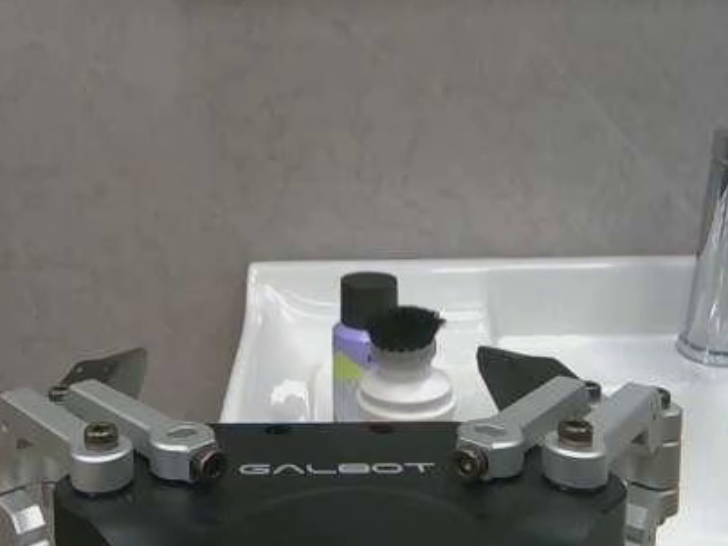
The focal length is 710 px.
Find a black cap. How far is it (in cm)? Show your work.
Location: (368, 292)
Opposite edges: (341, 300), (397, 300)
Apparent span = 397 - 341 = 56 px
Physical span ≈ 3.3 cm
Distance from the camera = focal length * physical span / apparent span = 710 * 3.3 / 56 = 41.8 cm
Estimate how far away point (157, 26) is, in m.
0.627
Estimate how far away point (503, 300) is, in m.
0.635
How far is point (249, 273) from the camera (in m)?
0.643
